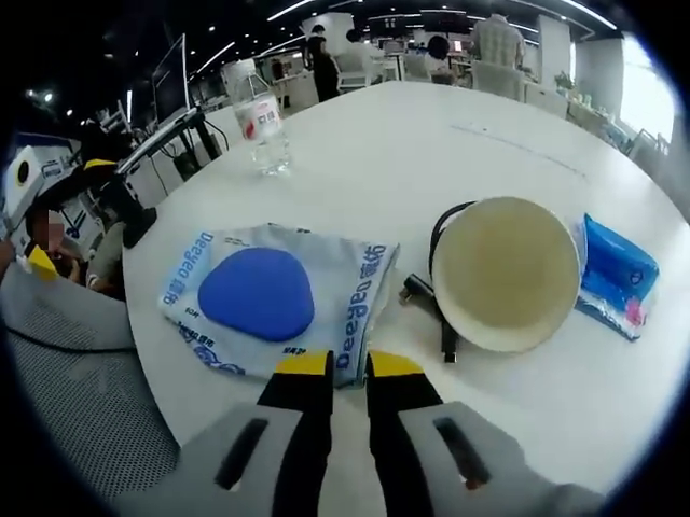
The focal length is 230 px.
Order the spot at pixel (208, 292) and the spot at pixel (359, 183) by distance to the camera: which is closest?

The spot at pixel (208, 292).

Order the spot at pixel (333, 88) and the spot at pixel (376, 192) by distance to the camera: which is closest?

The spot at pixel (376, 192).

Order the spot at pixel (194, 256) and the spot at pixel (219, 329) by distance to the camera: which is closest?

The spot at pixel (219, 329).

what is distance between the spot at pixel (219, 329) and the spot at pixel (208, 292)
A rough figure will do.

Best guess: 0.04 m.

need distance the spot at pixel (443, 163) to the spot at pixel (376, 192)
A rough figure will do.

That's roughly 0.11 m.

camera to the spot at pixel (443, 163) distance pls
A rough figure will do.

Depth: 0.26 m.

